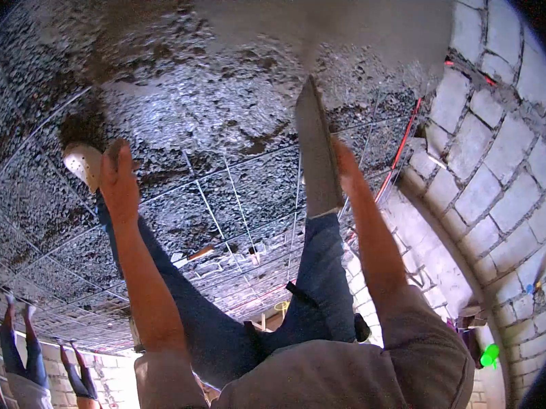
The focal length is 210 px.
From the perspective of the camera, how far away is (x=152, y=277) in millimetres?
295

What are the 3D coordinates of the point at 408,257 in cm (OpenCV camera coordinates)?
(116.4, 43.9, 147.9)

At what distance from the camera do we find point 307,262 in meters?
0.634

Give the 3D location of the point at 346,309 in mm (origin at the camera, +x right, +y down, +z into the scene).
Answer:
(213, 294, 518)

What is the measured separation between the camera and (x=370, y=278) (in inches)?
13.99

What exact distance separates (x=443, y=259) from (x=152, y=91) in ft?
5.737

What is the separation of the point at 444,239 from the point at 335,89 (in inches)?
55.23

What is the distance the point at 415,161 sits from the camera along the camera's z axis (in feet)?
3.890

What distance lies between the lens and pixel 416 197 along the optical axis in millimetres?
1273

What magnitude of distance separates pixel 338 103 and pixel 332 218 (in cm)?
44.1

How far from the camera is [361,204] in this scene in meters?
0.398

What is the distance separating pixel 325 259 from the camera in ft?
2.100

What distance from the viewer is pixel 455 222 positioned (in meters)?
1.027

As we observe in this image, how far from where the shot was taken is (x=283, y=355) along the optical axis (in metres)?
0.272

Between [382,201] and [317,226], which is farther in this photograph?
[382,201]

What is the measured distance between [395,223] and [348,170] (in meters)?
1.499

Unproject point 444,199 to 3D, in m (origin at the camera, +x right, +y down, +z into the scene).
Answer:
(1.154, -0.039, 1.055)

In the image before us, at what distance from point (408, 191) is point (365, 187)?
1.226 m

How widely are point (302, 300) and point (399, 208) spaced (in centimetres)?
128.0
